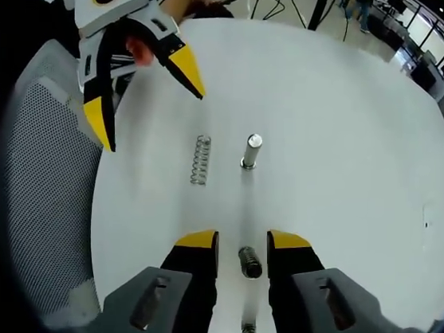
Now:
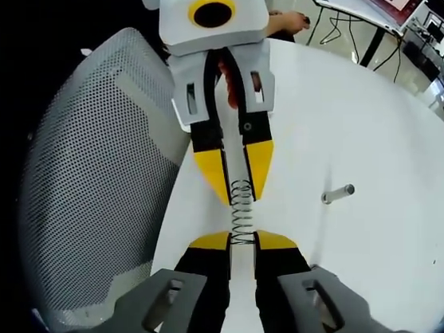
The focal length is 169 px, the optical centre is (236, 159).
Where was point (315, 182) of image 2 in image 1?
[228, 144]
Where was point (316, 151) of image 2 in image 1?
[229, 111]
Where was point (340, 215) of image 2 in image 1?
[269, 178]
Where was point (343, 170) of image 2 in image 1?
[266, 126]
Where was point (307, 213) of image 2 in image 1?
[221, 180]
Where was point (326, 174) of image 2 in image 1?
[243, 133]
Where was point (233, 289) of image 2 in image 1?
hidden
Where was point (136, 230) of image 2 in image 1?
[75, 223]
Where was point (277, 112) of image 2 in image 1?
hidden
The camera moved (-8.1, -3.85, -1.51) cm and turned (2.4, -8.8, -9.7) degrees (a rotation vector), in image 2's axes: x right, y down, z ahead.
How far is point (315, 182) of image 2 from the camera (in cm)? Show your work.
Same point in image 1: (228, 144)
Lens distortion: too large to triangulate
Depth by eye ≈ 20.5 cm
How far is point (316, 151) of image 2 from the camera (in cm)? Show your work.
Same point in image 1: (229, 111)
Lens distortion: too large to triangulate
Depth by eye ≈ 22.2 cm
